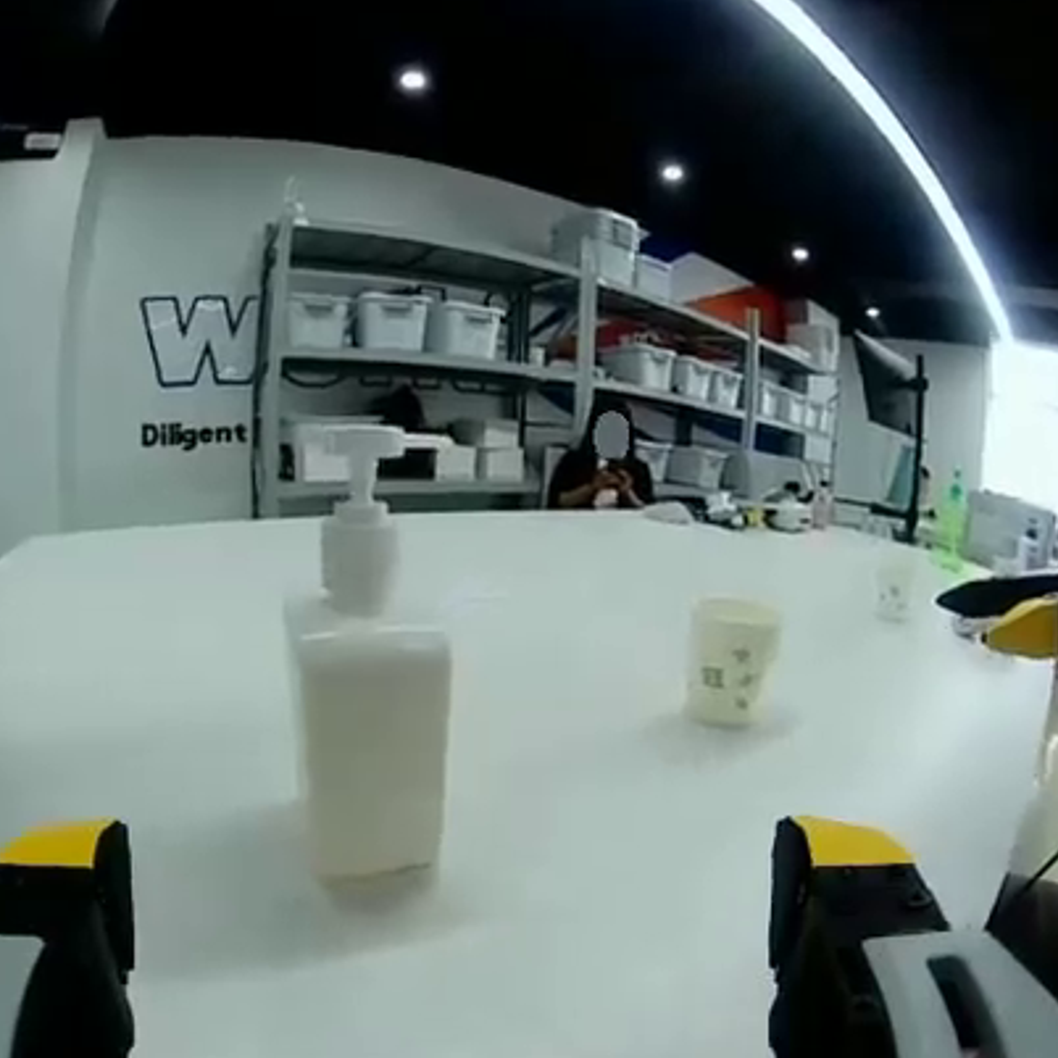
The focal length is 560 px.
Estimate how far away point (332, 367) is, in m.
2.69
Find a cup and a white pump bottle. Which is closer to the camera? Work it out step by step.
Cup: at (732, 635), depth: about 34.5 cm
White pump bottle: at (375, 669), depth: about 19.5 cm
Comparison: 19.5 < 34.5
Closer to the camera: white pump bottle
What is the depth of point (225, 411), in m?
2.70
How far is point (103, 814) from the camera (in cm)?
24.7
